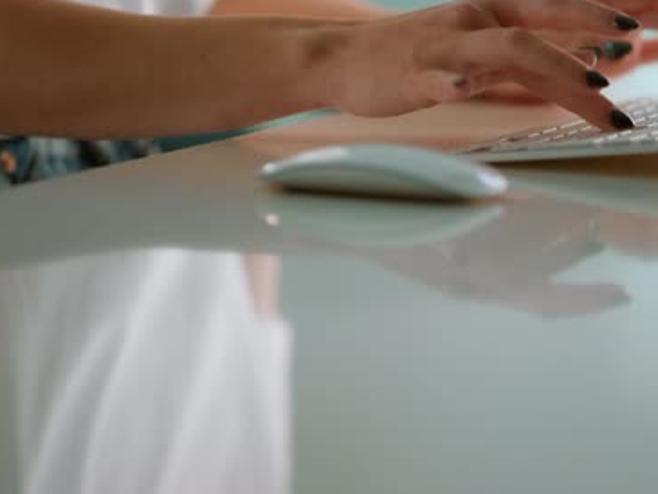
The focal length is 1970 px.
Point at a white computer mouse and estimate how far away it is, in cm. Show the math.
Pixel: (384, 173)
Opposite edges: (264, 166), (505, 179)
Apparent size = sqrt((505 - 264)^2 + (179 - 166)^2) = 241 px
Physical size: about 11.0 cm
Distance from the camera = focal length * physical size / apparent size = 1970 * 11.0 / 241 = 89.9 cm
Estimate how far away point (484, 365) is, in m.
0.682
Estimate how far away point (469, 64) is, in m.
0.977
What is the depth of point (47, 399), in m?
0.656
